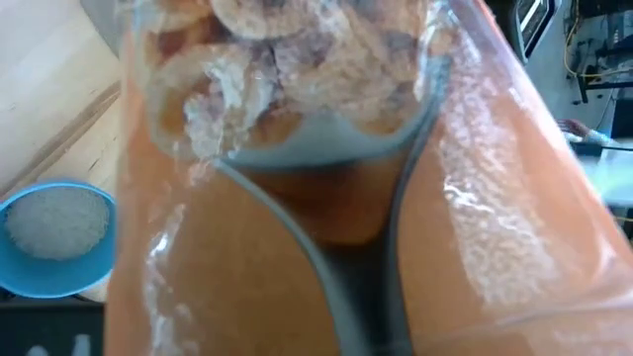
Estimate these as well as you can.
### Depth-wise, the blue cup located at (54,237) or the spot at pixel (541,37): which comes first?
blue cup located at (54,237)

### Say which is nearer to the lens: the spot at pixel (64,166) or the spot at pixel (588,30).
spot at pixel (64,166)

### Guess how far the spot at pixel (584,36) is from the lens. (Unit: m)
3.724

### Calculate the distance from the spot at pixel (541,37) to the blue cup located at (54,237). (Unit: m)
0.750

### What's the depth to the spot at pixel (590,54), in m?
3.921

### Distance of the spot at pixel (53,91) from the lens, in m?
0.270

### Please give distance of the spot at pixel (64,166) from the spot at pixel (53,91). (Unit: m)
0.065

